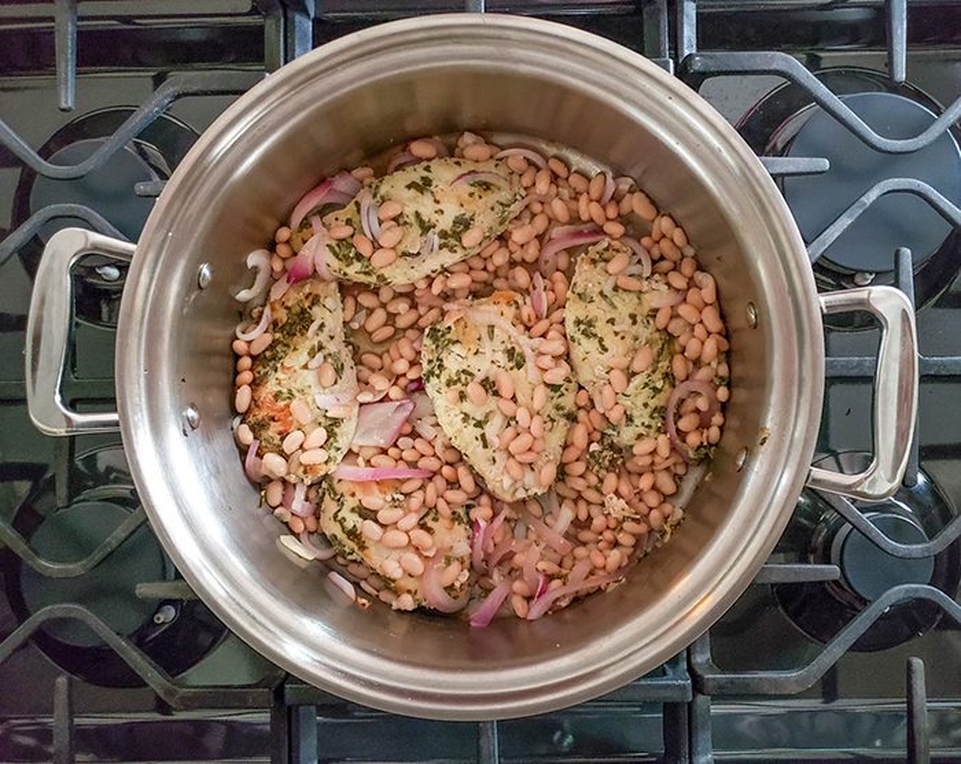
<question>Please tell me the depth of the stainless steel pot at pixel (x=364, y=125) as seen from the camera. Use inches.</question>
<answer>The depth is 24.2 in.</answer>
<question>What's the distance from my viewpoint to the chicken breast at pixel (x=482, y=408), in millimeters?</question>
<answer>Somewhere near 643 mm.</answer>
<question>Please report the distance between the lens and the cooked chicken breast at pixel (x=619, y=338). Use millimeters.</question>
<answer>Looks like 636 mm.</answer>
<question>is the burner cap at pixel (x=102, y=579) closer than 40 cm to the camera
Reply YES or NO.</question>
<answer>NO</answer>
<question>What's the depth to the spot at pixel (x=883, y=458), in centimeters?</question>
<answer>53.8 cm.</answer>
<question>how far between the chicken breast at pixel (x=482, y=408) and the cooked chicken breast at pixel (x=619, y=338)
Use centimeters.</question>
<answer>It comes to 8.2 cm.</answer>
